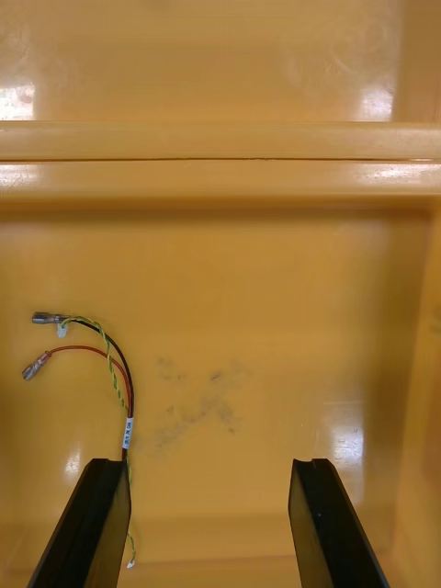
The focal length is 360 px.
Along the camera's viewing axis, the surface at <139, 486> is 10.2 in out.
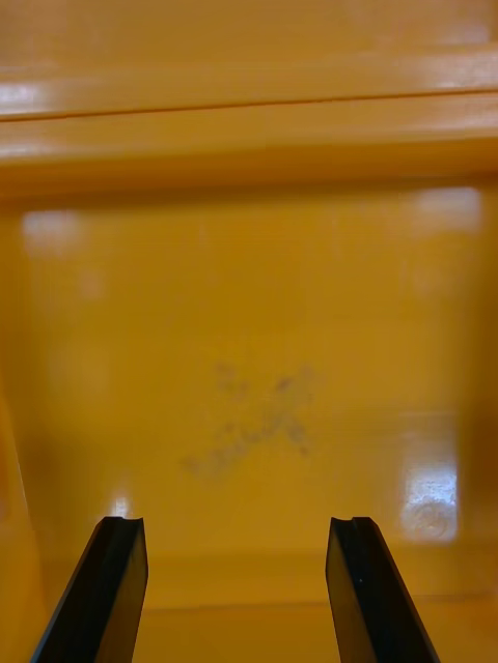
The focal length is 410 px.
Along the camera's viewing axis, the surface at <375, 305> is 8.8 in out.
